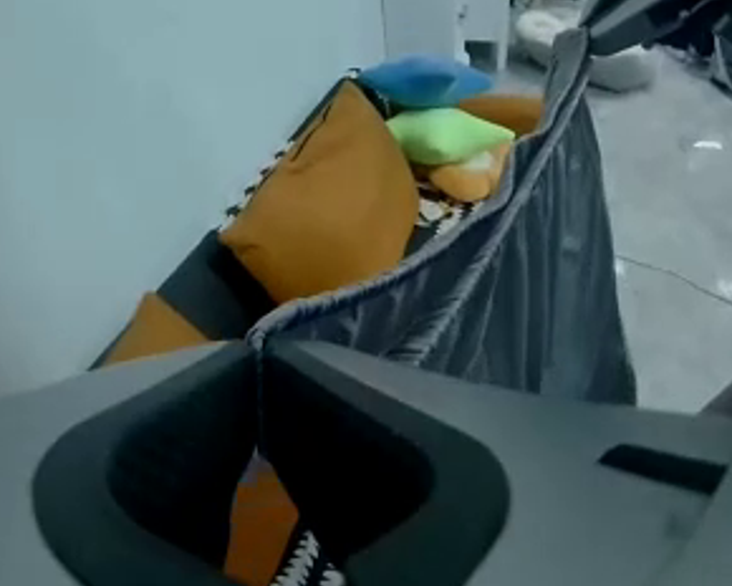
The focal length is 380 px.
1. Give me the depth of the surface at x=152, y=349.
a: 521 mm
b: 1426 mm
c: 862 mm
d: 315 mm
a
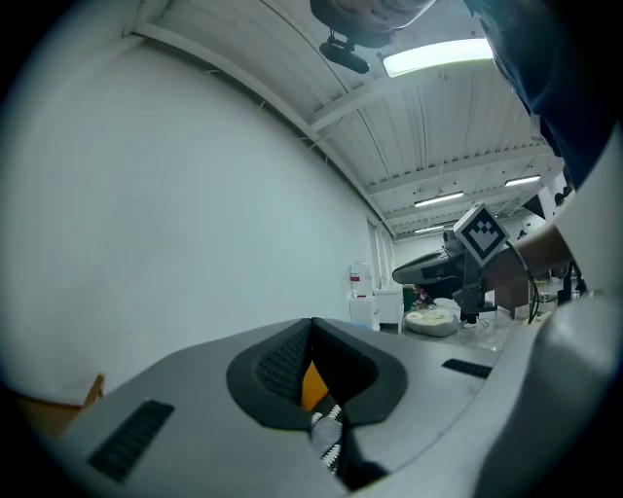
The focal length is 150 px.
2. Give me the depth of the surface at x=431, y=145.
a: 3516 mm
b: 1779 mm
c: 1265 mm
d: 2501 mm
b
